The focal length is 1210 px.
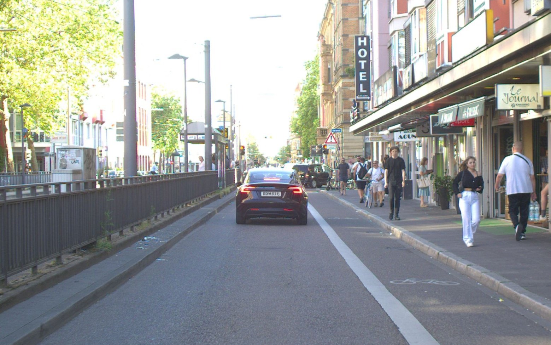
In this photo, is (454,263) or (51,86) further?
(51,86)

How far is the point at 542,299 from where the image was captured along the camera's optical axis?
14104 millimetres

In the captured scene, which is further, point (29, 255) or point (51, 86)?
point (51, 86)

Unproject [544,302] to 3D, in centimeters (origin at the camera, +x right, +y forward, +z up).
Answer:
(305, 1376, -147)

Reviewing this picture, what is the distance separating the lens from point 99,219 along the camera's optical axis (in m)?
16.5

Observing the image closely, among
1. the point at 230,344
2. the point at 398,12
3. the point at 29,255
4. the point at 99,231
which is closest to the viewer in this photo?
the point at 230,344

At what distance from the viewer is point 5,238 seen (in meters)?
11.1

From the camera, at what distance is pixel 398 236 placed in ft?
96.2

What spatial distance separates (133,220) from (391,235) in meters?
10.9

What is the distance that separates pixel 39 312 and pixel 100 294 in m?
1.87

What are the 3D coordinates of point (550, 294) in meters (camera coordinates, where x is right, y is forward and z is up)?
(3.28, 14.46, -1.44)

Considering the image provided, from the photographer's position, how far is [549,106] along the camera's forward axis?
22.8 m

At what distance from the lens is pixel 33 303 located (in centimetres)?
1151

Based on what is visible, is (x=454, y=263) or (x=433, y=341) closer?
(x=433, y=341)

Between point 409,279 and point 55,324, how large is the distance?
792 centimetres

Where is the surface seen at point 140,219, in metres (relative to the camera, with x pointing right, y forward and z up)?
(-2.34, 20.94, -0.81)

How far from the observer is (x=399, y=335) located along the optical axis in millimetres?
11376

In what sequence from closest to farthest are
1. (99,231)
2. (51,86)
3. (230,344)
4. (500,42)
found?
(230,344) < (99,231) < (500,42) < (51,86)

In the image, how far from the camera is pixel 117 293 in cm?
1362

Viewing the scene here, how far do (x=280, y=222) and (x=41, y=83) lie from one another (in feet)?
172

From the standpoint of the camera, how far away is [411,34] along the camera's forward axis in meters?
47.0

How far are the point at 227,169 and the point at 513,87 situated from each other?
89.6 feet

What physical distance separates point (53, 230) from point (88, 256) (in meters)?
2.30
